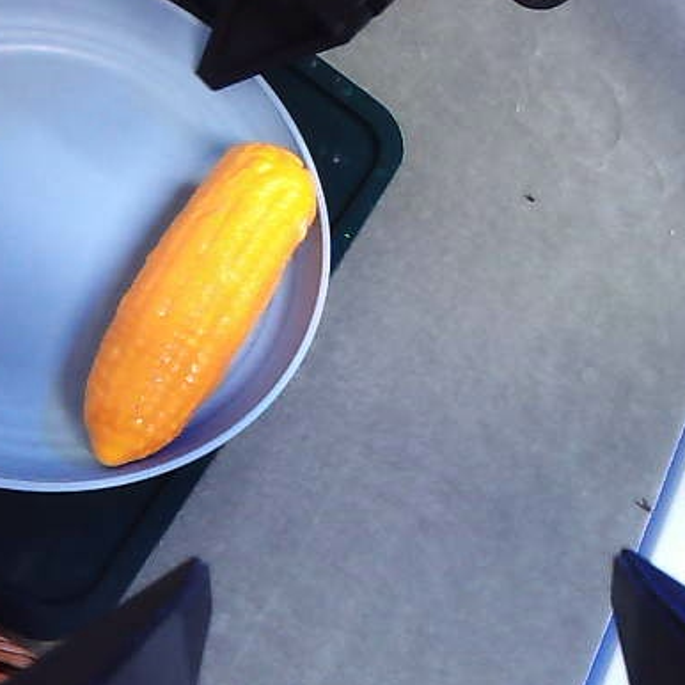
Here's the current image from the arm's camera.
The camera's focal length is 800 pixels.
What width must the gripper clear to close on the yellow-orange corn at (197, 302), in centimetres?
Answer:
My estimate is 4.5 cm.
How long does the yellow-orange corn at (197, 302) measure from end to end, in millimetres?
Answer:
Roughly 139 mm at its longest.
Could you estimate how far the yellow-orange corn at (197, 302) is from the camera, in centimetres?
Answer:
I'd estimate 29.4 cm.
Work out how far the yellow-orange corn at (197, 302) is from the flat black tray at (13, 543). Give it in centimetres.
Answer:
It's about 11.1 cm.
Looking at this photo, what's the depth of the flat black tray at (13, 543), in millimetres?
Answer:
About 295 mm.
